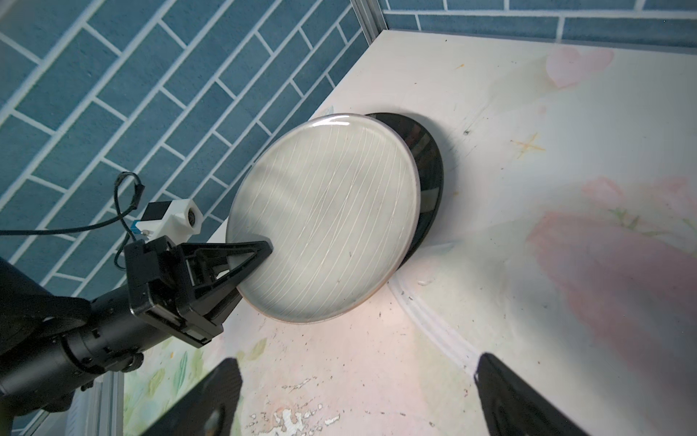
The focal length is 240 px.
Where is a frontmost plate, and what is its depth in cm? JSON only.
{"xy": [327, 196], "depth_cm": 24.8}
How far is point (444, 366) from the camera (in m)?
0.196
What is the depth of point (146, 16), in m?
0.311
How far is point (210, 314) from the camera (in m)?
0.203
